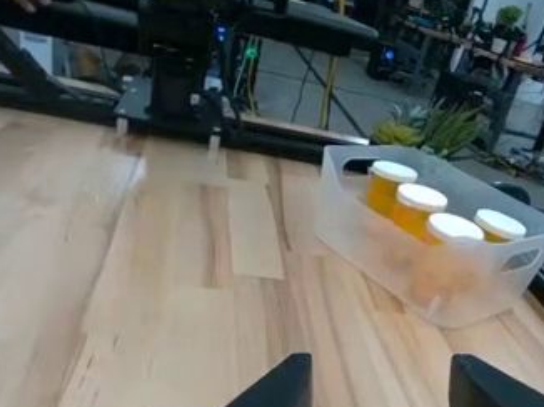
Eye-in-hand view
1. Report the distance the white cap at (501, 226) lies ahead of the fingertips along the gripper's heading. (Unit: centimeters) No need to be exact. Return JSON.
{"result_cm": 36}
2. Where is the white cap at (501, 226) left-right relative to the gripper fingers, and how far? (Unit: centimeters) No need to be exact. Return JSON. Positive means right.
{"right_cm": 13}
